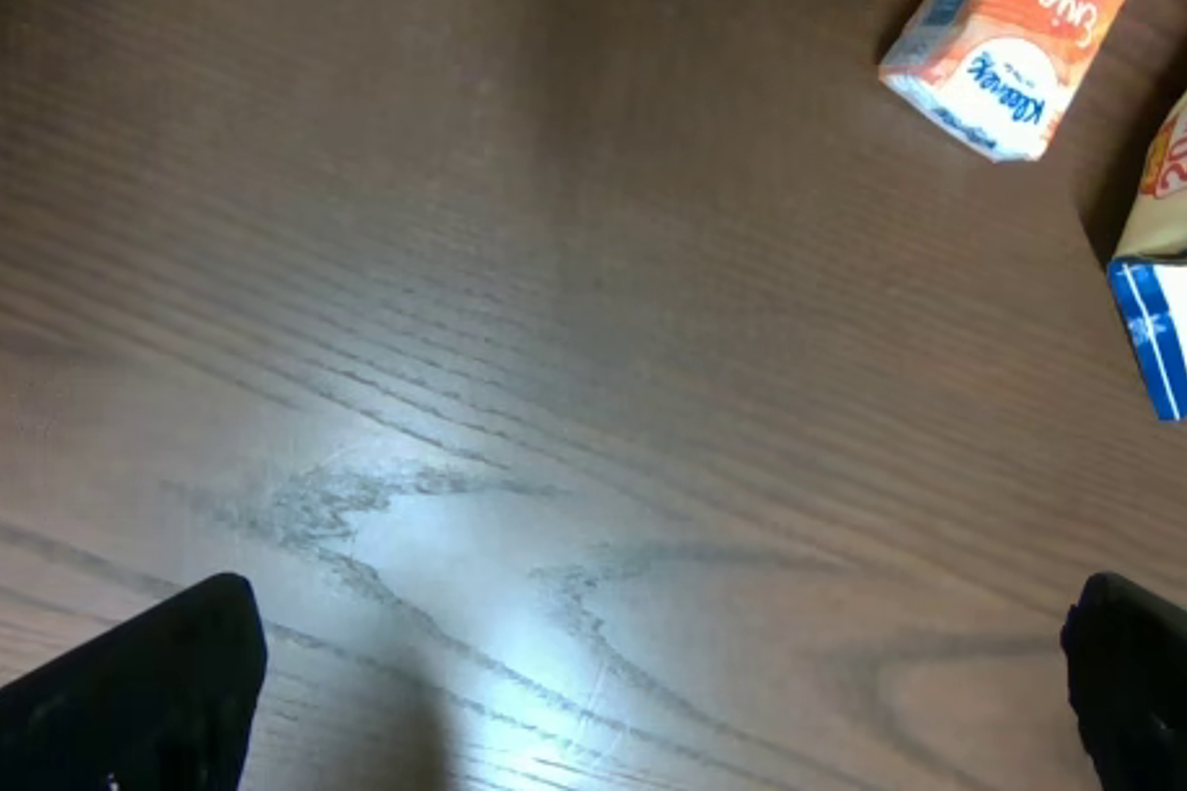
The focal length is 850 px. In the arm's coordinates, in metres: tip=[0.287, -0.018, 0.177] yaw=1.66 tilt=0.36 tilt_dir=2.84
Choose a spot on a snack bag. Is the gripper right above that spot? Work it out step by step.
Snack bag: pixel (988, 63)
Going straight down, the gripper lands at: (571, 361)
Gap right in the image ~ 0.121 m
Gap up in the image ~ 0.093 m
Image right, in the arm's axes = (cos(yaw), sin(yaw)) = (cos(1.66), sin(1.66)) = (-0.089, 0.996)
Image up, in the arm's axes = (-sin(yaw), cos(yaw)) = (-0.996, -0.089)
Move = gap right * image right + gap up * image up = 0.121 * (-0.089, 0.996) + 0.093 * (-0.996, -0.089) = (-0.103, 0.112) m
New position = tip + move = (0.287, -0.018) + (-0.103, 0.112) = (0.184, 0.094) m
Length of the move = sqrt((-0.103)**2 + 0.112**2) = 0.152 m
Lined up (within 0.02 m)? 0.152 >= 0.02, so no
